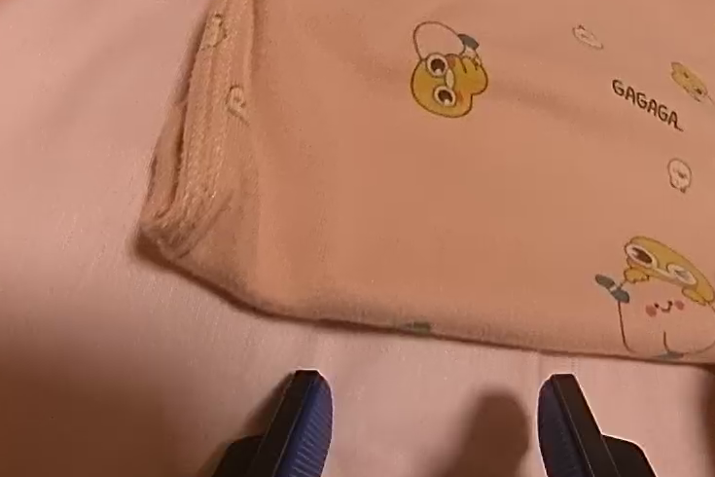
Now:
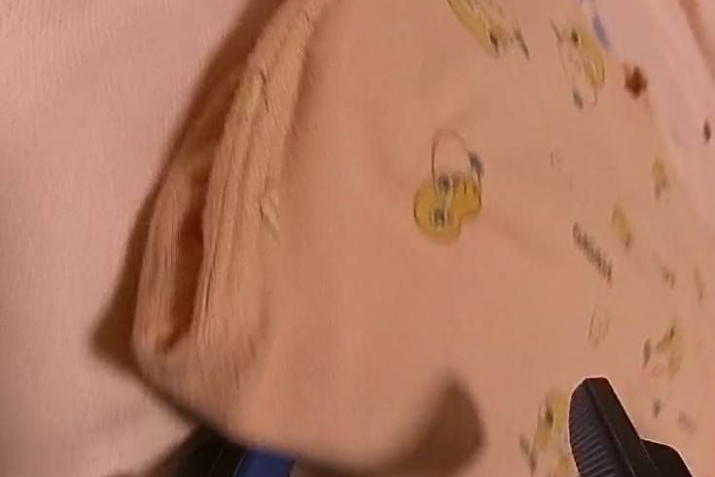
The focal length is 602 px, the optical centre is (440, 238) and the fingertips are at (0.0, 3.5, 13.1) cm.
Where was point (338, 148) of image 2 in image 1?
[304, 53]
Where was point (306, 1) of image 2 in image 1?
out of view
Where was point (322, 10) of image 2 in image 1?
out of view
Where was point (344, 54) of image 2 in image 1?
out of view
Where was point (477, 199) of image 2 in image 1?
[481, 73]
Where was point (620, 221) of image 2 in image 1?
[683, 76]
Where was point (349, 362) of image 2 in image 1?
[357, 218]
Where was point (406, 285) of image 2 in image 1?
[412, 151]
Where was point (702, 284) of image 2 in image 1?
out of view
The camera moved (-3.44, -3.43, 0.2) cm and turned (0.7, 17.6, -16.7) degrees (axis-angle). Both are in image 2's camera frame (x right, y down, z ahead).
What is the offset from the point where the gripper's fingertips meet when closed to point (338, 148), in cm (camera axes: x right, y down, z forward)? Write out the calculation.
Match in image 1: (304, 53)
Lens distortion: small
Corrected for the turn = (304, 53) rotated by (-0.7, -17.6, 16.7) degrees = (161, -22)
Shift in x = 161 - 338 = -177 px
Pixels from centre = 161 - 440 = -279 px
Depth = (focal length * move right - pixels from centre * move ahead) / shift = (602 * (-3.44) - (-279) * 0.2) / (-177) = (-2070.88 - (-55.8)) / (-177) = -2015.08 / (-177) = 11.4 cm
Right of the camera = (x - centre x) * depth / focal length = (338 - 440) * 11.4 / 602 = -1.9 cm
Down from the camera = (y - centre y) * depth / focal length = (148 - 238) * 11.4 / 602 = -1.7 cm
From the fingertips = (right, down, depth) - fingertips = (-1.9, -1.7, 11.4) - (0.0, 3.5, 13.1) = (-1.9, -5.2, -1.7) cm
Between the fingers? no
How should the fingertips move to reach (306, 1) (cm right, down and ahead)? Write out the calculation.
Match in image 1: out of view, so can't triangulate
Depth ~ 11.1 cm
Right of the camera ~ -2.6 cm
Down from the camera ~ -4.7 cm
From the fingertips = (right, down, depth) - fingertips = (-2.6, -4.7, 11.1) - (0.0, 3.5, 13.1) = (-2.6, -8.2, -2.0) cm
Between the fingers? no
